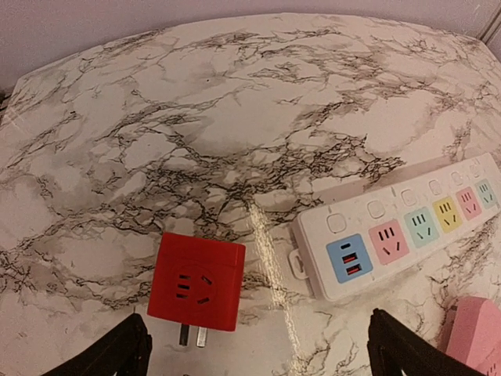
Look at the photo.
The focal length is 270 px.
Question: In the image, does the gripper appear to the left of the long power strip?
Options: Yes | No
Answer: Yes

Question: Would a person carrying the red plug cube at x=197, y=291 over to the long power strip have to move it toward the right or the left side of the photo?
Options: right | left
Answer: right

Question: As the frame is displayed, does the red plug cube at x=197, y=291 sit down or up from the long power strip?
Options: up | down
Answer: down

